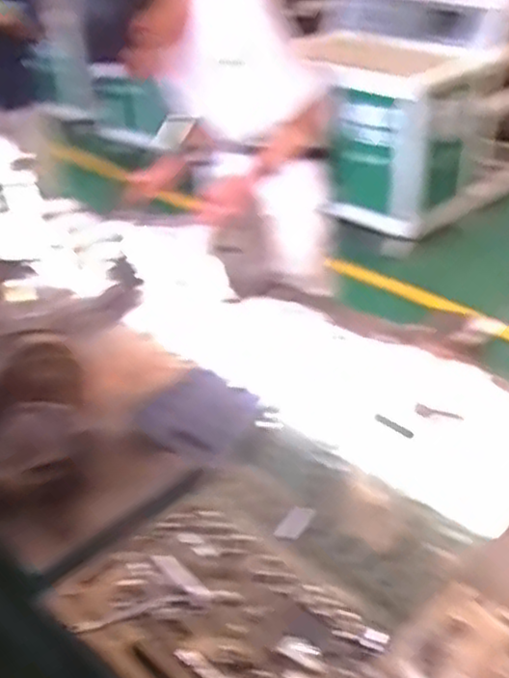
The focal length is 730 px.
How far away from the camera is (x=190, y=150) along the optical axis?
2.29 metres

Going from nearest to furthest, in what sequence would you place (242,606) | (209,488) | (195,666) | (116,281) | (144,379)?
(195,666), (242,606), (209,488), (144,379), (116,281)

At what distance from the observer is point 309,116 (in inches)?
82.81

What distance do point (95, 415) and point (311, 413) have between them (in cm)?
67.0

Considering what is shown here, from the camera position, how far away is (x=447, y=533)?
1.12m

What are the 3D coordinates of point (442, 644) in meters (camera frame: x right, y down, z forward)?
(0.203, 0.327, 0.748)

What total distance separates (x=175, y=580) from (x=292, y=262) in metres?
1.34

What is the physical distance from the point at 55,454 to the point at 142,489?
181 millimetres

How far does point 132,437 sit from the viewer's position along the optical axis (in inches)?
54.41

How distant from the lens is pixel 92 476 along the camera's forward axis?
135.1 centimetres

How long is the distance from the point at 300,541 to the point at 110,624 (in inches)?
12.94

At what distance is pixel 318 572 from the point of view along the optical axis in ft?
3.69

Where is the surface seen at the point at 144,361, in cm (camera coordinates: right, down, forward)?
(-27.9, 5.8, 186.1)

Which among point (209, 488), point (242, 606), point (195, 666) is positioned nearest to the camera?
point (195, 666)

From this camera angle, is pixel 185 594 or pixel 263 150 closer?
pixel 185 594

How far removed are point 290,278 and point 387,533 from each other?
1.14 meters

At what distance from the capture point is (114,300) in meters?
2.03

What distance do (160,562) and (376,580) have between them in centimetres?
34.5

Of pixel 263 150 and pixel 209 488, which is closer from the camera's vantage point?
pixel 209 488

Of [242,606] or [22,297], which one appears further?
[22,297]

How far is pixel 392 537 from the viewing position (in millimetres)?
1128

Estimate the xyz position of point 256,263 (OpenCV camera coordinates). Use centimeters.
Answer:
(0.7, -21.3, 216.3)

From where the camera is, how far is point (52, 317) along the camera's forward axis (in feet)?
6.47
